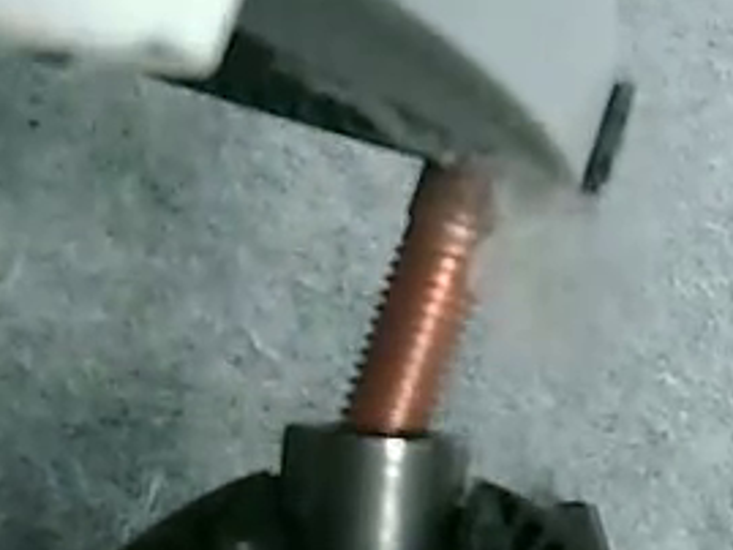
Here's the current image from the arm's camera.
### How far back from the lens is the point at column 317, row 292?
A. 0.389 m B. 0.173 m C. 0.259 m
C. 0.259 m

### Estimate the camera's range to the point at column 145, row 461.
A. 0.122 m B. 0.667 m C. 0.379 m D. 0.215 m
D. 0.215 m

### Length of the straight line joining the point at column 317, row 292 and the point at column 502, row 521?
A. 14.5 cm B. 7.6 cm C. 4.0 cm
A. 14.5 cm

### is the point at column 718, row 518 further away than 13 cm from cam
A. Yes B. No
A. Yes

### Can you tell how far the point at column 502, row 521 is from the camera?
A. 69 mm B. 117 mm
B. 117 mm

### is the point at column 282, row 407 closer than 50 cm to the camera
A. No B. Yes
B. Yes

